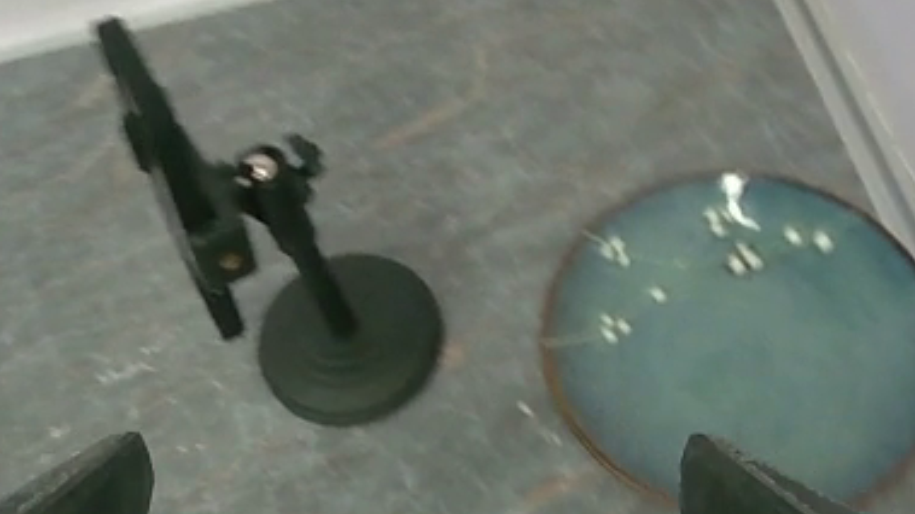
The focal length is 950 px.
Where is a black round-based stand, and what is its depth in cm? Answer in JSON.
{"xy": [334, 380], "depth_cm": 54.7}
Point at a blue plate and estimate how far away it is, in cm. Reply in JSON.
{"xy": [742, 307], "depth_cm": 53.8}
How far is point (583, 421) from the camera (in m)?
0.506
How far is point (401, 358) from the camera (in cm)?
54.7
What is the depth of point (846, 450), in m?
0.484
